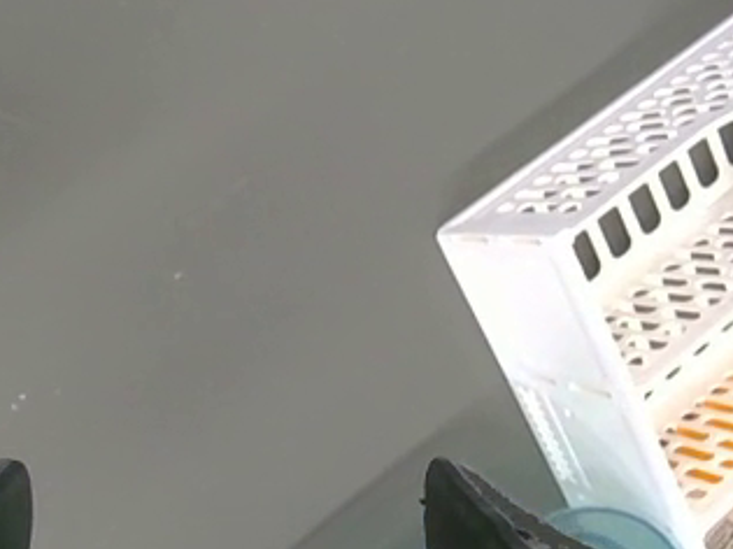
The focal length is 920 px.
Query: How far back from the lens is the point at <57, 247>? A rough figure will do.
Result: The point at <57, 247> sits about 36 centimeters away.
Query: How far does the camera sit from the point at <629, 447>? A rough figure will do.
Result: It's about 42 centimeters away.
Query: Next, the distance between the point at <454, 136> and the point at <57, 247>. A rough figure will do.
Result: Best guess: 20 centimeters.
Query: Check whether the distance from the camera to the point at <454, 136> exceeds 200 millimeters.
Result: yes
